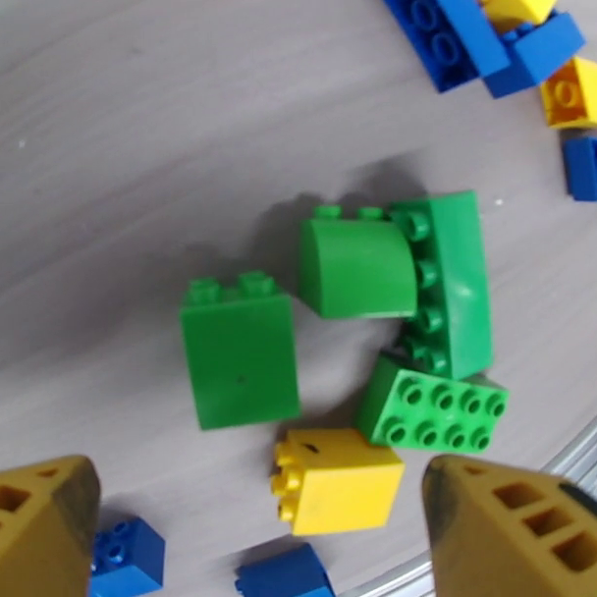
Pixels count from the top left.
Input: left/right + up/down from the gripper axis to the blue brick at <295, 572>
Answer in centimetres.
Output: Right 1.8 centimetres, then down 10.6 centimetres.
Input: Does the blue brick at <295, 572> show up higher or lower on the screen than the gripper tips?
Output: Lower.
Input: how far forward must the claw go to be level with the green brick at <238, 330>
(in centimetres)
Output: 3.9 centimetres.
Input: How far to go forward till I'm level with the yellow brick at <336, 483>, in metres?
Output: 0.024 metres.
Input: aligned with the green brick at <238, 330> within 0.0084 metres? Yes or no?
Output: No.
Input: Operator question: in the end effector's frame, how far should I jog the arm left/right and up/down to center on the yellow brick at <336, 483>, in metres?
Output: Right 0.027 metres, then down 0.036 metres.
